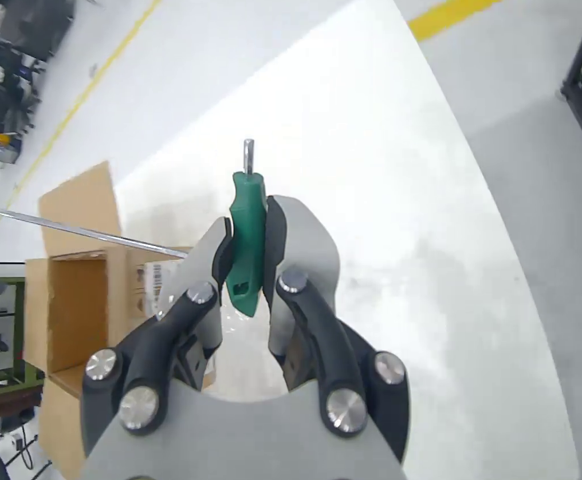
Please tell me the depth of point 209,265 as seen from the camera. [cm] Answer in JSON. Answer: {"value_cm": 9.6}
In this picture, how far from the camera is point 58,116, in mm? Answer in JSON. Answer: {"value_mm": 2636}
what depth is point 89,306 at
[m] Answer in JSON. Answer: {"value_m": 0.537}
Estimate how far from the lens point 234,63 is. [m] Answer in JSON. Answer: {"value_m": 1.328}
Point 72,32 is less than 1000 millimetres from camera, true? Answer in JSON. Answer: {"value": false}
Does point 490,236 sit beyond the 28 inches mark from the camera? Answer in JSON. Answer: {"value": false}
